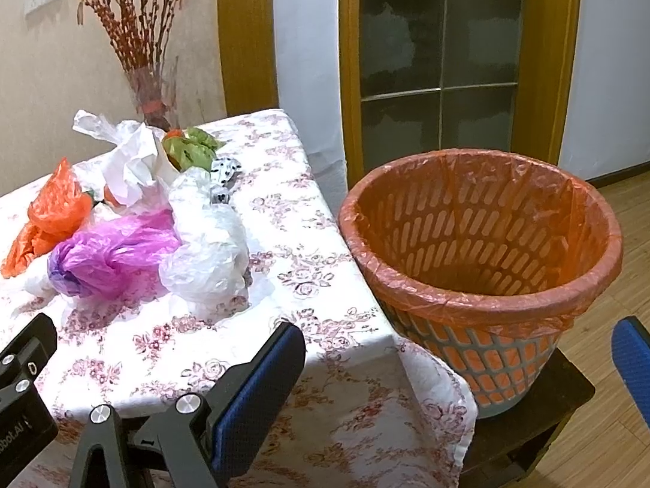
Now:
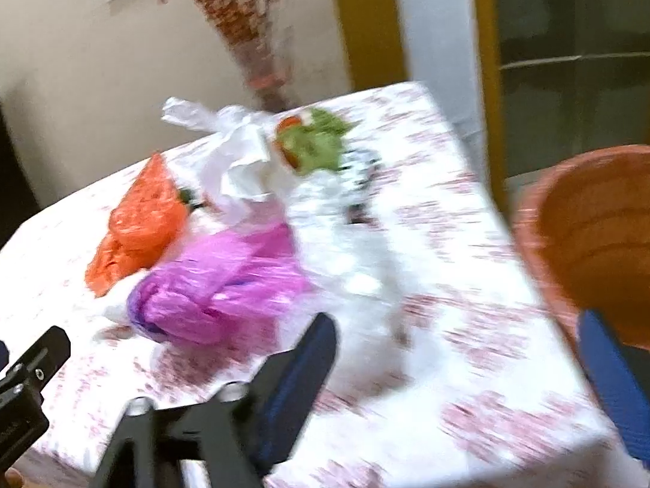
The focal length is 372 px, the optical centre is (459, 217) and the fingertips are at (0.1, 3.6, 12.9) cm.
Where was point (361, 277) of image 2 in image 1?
[218, 231]
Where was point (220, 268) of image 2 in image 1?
[119, 233]
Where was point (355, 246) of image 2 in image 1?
[216, 214]
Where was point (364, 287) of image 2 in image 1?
[219, 237]
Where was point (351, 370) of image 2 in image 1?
[205, 293]
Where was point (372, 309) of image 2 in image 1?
[223, 250]
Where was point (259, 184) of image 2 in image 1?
[150, 174]
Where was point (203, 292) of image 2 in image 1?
[107, 249]
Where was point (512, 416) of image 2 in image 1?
[320, 323]
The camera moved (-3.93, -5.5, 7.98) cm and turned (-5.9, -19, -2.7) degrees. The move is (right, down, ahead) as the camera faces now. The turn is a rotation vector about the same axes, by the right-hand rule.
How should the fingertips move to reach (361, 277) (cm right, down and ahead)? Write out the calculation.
Same point in image 1: (218, 231)
Lens distortion: noticeable, but triangulation still works here
Without the rotation = (218, 231) rotated by (5.9, 19, 2.7) degrees = (367, 186)
Shift in y = 186 − 277 = -91 px
Pixels from centre = 186 − 217 = -31 px
Depth = (focal length × move down − pixels from centre × move ahead) ÷ shift = (372 × (-5.5) − (-31) × 7.98) ÷ (-91) = (-2046 − (-247.38)) ÷ (-91) = -1798.62 ÷ (-91) = 19.8 cm
Right of the camera ≈ -5.4 cm
Down from the camera ≈ 3.3 cm
Offset = (right, down, depth) − fingertips = (-5.4, 3.3, 19.8) − (0.1, 3.6, 12.9) = (-5.5, -0.3, 6.9) cm
Between the fingers? no
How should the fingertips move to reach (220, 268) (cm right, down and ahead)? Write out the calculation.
Same point in image 1: (119, 233)
Lens distortion: too large to triangulate
Estimated depth ≈ 19.8 cm
Right of the camera ≈ -15.2 cm
Down from the camera ≈ 3.2 cm
Offset = (right, down, depth) − fingertips = (-15.2, 3.2, 19.8) − (0.1, 3.6, 12.9) = (-15.3, -0.4, 6.9) cm
Between the fingers? no
